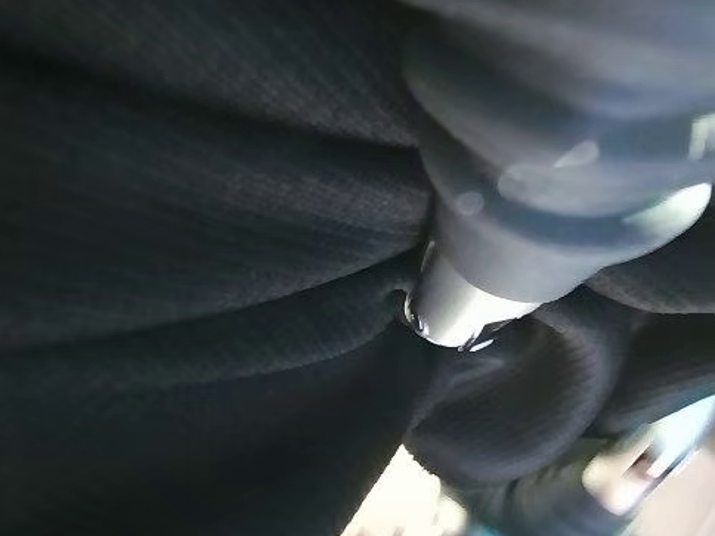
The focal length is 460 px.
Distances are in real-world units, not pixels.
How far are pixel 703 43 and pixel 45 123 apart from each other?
0.067 m

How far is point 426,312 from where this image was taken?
0.087 meters

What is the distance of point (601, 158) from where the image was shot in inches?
2.13

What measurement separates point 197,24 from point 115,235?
0.092ft

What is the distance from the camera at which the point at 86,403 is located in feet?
0.222

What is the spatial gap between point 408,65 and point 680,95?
3.0 centimetres

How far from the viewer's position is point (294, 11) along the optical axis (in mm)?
55

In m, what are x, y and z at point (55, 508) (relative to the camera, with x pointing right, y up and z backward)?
(-0.046, -0.037, -0.068)

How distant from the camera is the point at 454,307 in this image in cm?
8.1

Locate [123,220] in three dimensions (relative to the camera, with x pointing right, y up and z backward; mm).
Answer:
(-31, 6, -59)

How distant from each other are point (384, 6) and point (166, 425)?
0.072 meters

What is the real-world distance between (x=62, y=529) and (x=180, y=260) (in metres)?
0.047

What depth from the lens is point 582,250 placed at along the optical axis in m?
0.066

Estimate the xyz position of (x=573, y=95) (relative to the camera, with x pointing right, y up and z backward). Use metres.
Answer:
(0.023, 0.018, -0.052)

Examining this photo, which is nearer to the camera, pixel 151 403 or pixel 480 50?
pixel 480 50

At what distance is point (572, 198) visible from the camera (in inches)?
2.40

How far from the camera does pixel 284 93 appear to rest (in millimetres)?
59

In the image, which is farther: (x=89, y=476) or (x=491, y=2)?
(x=89, y=476)

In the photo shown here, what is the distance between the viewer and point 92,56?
0.051 metres
